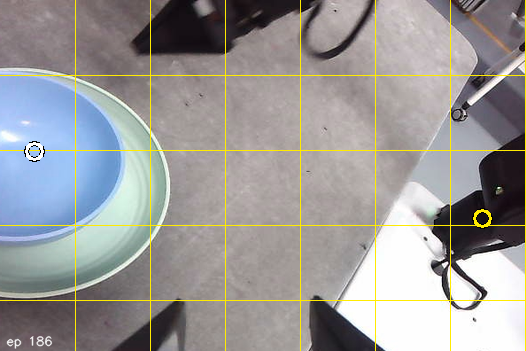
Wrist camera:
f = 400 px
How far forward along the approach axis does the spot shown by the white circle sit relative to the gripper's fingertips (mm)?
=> 208 mm
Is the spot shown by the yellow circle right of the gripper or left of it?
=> right
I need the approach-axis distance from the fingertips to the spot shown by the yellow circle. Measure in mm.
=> 307 mm
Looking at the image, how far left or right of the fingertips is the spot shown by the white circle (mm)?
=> left: 169 mm
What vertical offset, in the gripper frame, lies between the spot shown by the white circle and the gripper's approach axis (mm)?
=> up: 6 mm
